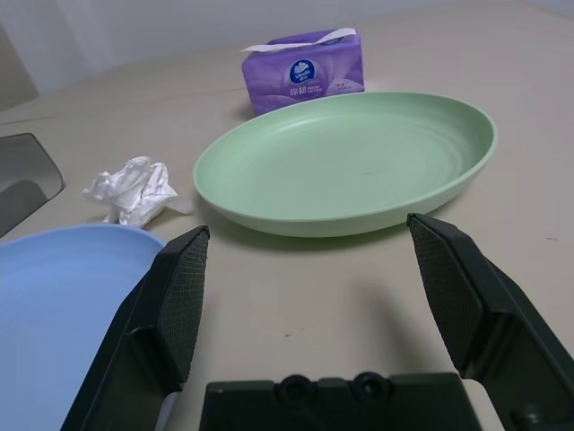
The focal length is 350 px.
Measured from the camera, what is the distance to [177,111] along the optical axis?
1.546 ft

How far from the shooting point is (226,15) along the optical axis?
90.8 cm

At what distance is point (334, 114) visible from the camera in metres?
0.319

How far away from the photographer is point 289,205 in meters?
0.225

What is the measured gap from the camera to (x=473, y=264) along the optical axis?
88mm

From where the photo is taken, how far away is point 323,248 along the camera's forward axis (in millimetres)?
192

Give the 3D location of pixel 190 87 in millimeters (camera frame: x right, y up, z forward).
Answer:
(-154, 214, 590)

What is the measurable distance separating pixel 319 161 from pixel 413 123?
81 millimetres

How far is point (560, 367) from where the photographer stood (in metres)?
0.063

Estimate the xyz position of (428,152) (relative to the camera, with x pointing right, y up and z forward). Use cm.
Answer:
(9.8, 4.2, 23.7)

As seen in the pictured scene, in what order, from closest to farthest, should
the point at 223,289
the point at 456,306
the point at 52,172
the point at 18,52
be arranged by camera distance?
the point at 456,306 < the point at 223,289 < the point at 52,172 < the point at 18,52

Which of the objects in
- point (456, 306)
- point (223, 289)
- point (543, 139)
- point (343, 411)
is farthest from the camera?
point (543, 139)

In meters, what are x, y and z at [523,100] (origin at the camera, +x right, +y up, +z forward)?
(0.199, 0.095, 0.289)

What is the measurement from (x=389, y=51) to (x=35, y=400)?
22.18 inches

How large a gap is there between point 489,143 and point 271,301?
14.7 cm

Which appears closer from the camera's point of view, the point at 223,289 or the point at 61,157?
the point at 223,289

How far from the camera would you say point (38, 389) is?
0.146 metres

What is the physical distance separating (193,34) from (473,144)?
0.927 m

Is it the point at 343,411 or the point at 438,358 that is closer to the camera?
the point at 343,411

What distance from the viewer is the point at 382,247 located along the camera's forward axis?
182mm

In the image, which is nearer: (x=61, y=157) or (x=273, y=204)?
(x=273, y=204)

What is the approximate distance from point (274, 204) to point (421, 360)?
12.9 centimetres

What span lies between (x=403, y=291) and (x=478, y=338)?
3.02 inches
